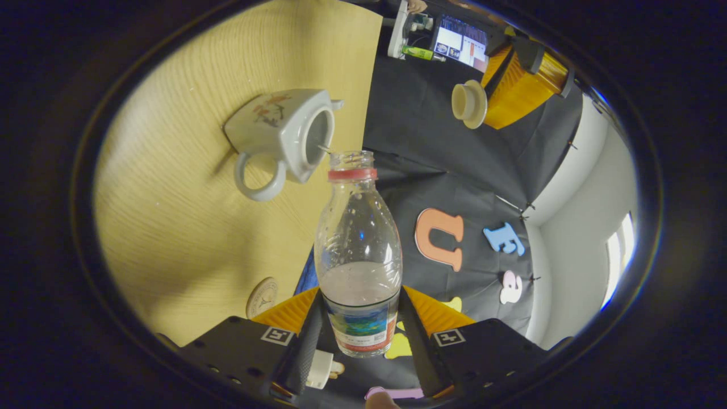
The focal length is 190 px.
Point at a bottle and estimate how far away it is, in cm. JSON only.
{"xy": [358, 250], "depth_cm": 10.3}
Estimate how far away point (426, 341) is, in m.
0.07
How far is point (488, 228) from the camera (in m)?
0.78
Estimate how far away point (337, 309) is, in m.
0.11
